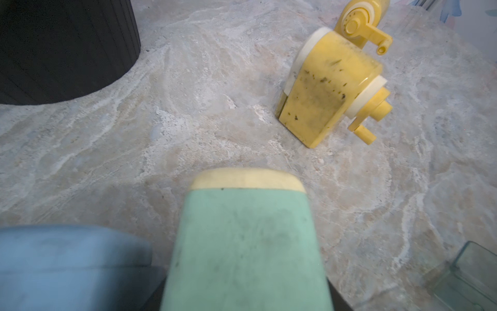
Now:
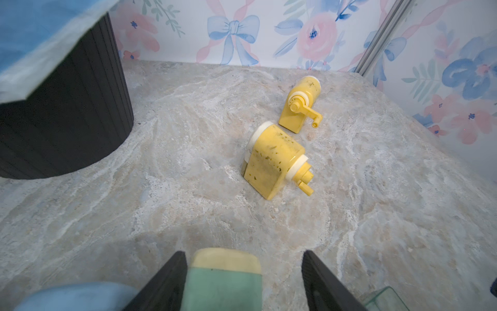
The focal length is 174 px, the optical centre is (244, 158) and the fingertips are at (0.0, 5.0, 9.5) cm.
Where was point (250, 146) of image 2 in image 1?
[297, 67]
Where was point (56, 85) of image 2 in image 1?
out of view
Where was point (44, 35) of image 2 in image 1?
out of view
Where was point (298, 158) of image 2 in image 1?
[374, 79]
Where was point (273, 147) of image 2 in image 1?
[336, 61]
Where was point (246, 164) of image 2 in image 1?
[286, 99]
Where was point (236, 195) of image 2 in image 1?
[269, 140]
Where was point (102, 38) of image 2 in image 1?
out of view
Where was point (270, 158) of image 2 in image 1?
[329, 80]
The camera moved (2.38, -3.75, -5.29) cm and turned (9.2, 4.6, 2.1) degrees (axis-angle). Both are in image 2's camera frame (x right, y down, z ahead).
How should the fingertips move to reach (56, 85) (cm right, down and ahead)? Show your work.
Match in image 1: out of view, so can't triangulate
Estimated depth: about 16.0 cm
Right of the camera: about -17.4 cm
Down from the camera: about -6.3 cm
Offset = (right, down, depth) - fingertips = (-17.4, -6.3, 16.0) - (0.0, 5.0, 9.5) = (-17.4, -11.3, 6.5) cm
Would closing now pinch that exact spot? no
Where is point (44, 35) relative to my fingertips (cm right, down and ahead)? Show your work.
Match in image 1: out of view, so can't triangulate
Estimated depth: about 11.2 cm
Right of the camera: about -13.0 cm
Down from the camera: about -7.4 cm
Offset = (right, down, depth) - fingertips = (-13.0, -7.4, 11.2) - (0.0, 5.0, 9.5) = (-13.0, -12.4, 1.7) cm
Would closing now pinch that exact spot? no
